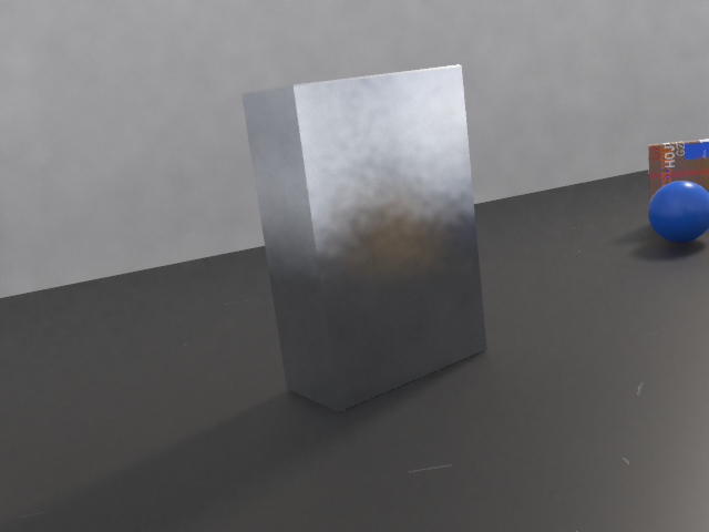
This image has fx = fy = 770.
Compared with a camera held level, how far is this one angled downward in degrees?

13°

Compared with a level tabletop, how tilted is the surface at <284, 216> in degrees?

90°

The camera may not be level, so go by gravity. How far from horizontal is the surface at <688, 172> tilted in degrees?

90°

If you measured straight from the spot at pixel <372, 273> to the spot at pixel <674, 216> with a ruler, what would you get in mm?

284 mm

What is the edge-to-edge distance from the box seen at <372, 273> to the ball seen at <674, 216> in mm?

215 mm

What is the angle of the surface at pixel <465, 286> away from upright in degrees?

0°

